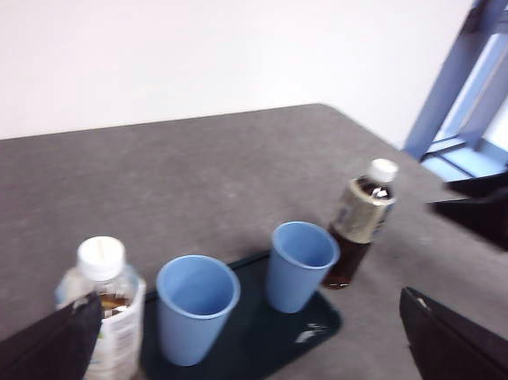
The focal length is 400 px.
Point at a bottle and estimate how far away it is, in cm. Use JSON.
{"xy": [366, 200], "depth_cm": 51.6}
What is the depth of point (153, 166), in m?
0.767
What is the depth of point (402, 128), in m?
1.742
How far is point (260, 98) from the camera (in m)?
1.070
